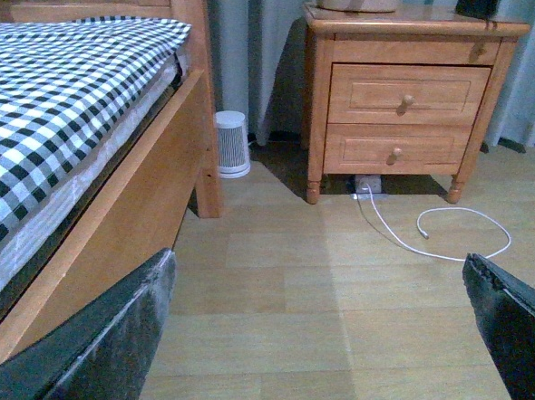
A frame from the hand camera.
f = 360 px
The distance between the camera and the black-and-white checked cover seen at x=61, y=92 comes out to 35.6 centimetres.
In the left-right direction, the black-and-white checked cover seen at x=61, y=92 is displaced from the claw by 23.2 centimetres left.
